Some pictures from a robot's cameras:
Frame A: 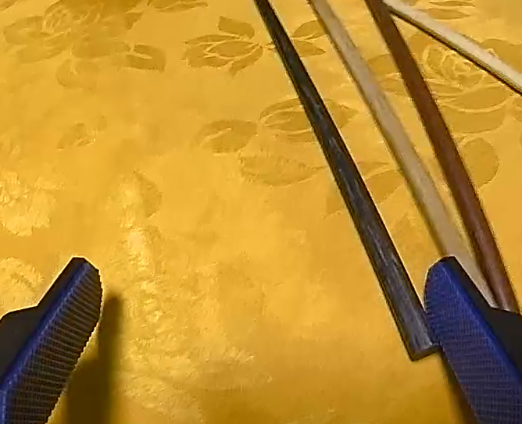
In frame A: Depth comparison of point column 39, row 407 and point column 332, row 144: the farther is point column 332, row 144.
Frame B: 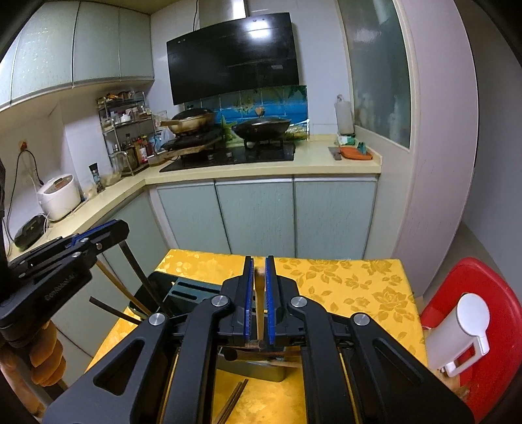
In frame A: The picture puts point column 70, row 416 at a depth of 11.2 centimetres.
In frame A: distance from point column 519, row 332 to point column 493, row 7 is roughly 18.0 centimetres
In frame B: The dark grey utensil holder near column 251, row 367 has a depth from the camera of 20.2 centimetres.
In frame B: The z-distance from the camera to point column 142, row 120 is 118.2 centimetres.
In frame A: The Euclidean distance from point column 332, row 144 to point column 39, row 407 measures 11.7 centimetres.
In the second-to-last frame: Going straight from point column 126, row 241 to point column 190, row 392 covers 5.1 centimetres.
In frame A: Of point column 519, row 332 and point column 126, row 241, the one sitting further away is point column 126, row 241.
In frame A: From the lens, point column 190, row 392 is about 11.5 centimetres away.
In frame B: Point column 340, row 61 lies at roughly 93.6 centimetres from the camera.
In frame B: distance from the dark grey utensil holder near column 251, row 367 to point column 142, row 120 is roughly 157.1 centimetres
